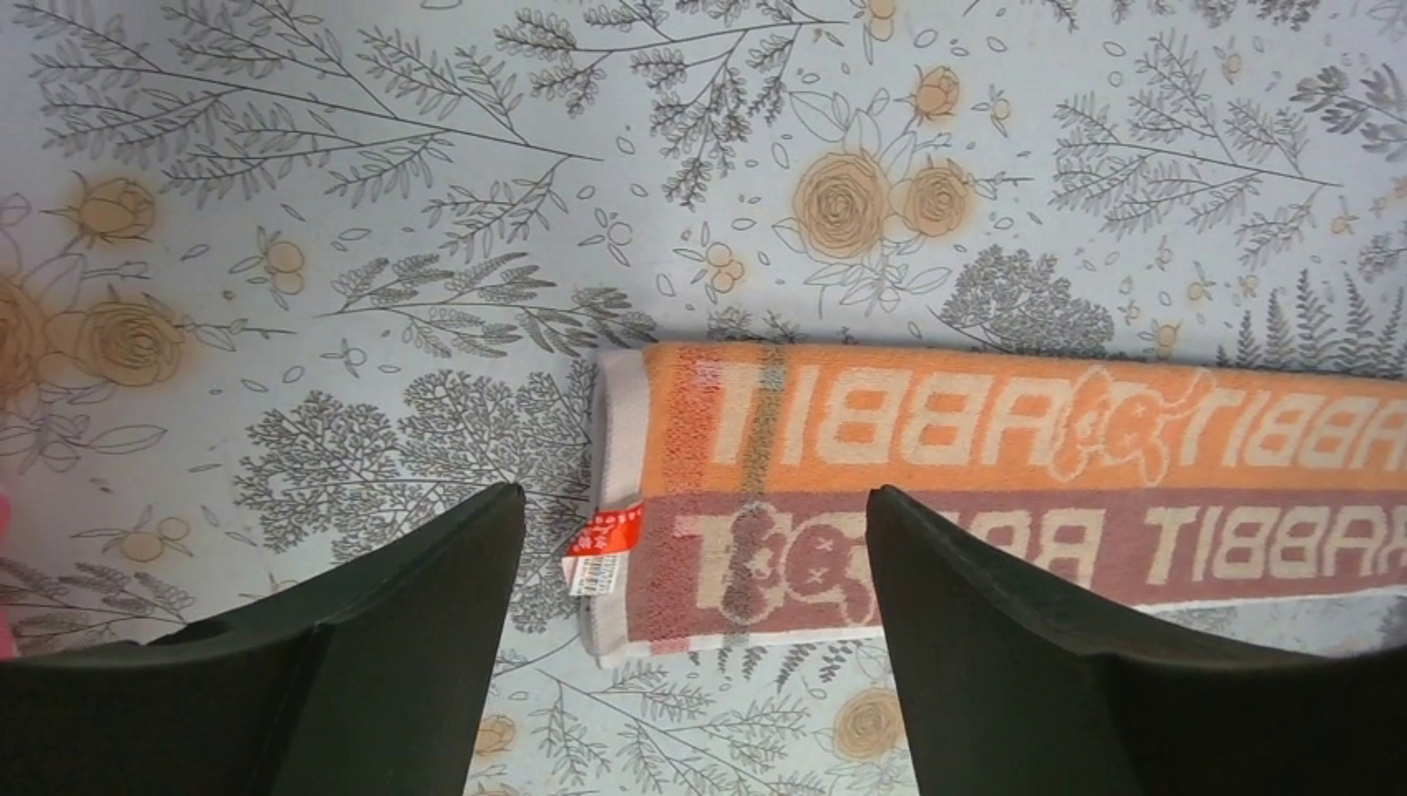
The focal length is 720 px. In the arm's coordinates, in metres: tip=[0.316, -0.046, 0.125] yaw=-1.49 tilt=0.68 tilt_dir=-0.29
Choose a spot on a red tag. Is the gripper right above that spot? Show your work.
Red tag: at (608, 538)
Spot straight below the gripper: (611, 389)
Offset right in the image: about -0.004 m
Offset up in the image: about -0.054 m
Image right, in the arm's axes = (cos(yaw), sin(yaw)) = (cos(-1.49), sin(-1.49)) = (0.081, -0.997)
Image up, in the arm's axes = (-sin(yaw), cos(yaw)) = (0.997, 0.081)
Move = offset right * image right + offset up * image up = -0.004 * (0.081, -0.997) + (-0.054) * (0.997, 0.081) = (-0.054, 0.000) m
Target = tip + move = (0.316, -0.046) + (-0.054, 0.000) = (0.262, -0.046) m
Distance to move = sqrt((-0.054)^2 + 0.000^2) = 0.054 m
Lined up (within 0.02 m)? 0.054 >= 0.02, so no
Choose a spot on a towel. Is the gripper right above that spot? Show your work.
Towel: at (1188, 485)
Spot straight below the gripper: (611, 389)
Offset right in the image: about 0.280 m
Offset up in the image: about -0.066 m
Image right, in the arm's axes = (cos(yaw), sin(yaw)) = (cos(-1.49), sin(-1.49)) = (0.081, -0.997)
Image up, in the arm's axes = (-sin(yaw), cos(yaw)) = (0.997, 0.081)
Move = offset right * image right + offset up * image up = 0.280 * (0.081, -0.997) + (-0.066) * (0.997, 0.081) = (-0.043, -0.285) m
Target = tip + move = (0.316, -0.046) + (-0.043, -0.285) = (0.273, -0.331) m
Distance to move = sqrt((-0.043)^2 + (-0.285)^2) = 0.288 m
Lined up (within 0.02 m)? 0.288 >= 0.02, so no
